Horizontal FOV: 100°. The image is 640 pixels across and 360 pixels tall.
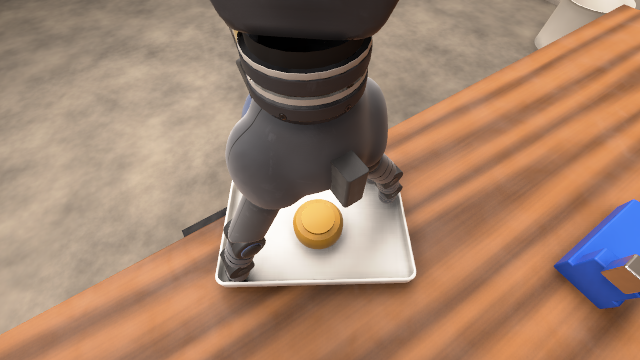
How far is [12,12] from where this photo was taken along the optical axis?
2083 millimetres

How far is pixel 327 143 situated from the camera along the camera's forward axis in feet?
0.450

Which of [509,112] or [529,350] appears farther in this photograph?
[509,112]

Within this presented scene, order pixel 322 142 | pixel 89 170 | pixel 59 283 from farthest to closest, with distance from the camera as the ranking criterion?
pixel 89 170, pixel 59 283, pixel 322 142

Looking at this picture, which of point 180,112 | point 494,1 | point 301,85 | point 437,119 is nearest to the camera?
point 301,85

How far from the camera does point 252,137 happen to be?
0.138 meters

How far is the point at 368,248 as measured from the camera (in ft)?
0.965

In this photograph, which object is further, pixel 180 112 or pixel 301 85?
pixel 180 112

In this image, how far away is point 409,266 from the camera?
0.279 m

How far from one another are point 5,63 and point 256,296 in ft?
8.586

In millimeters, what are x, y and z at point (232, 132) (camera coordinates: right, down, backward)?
(-48, -26, -146)

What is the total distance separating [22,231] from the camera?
3.726 ft

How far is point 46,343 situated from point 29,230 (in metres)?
1.319

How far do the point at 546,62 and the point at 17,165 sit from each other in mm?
2064

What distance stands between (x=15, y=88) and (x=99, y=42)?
562 mm

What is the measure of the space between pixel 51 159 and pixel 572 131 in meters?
1.943

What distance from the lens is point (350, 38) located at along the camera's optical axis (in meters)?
0.101

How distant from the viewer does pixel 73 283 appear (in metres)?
1.024

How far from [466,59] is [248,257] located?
2008 millimetres

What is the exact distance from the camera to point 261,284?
26.4 centimetres

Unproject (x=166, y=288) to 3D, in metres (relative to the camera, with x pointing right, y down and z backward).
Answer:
(-0.158, 0.112, -0.276)

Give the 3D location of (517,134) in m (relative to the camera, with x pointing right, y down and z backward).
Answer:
(0.281, -0.065, -0.383)

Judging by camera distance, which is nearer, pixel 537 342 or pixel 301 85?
pixel 301 85
